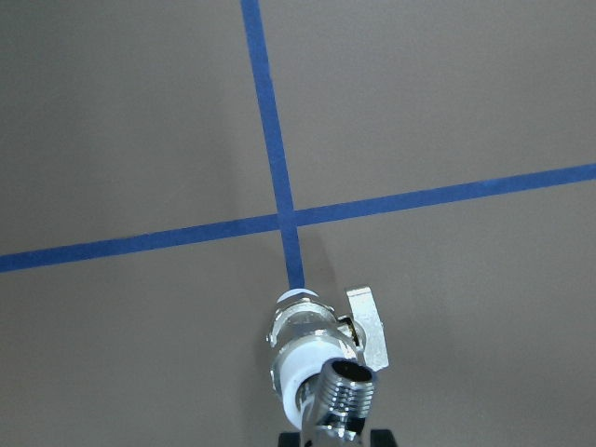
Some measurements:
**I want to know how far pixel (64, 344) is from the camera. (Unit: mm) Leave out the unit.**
269

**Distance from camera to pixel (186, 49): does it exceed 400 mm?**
no

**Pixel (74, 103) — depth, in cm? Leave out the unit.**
24.9

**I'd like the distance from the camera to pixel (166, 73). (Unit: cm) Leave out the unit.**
24.9

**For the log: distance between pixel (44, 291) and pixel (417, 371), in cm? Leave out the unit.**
24.2

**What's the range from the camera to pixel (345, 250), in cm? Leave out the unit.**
27.1

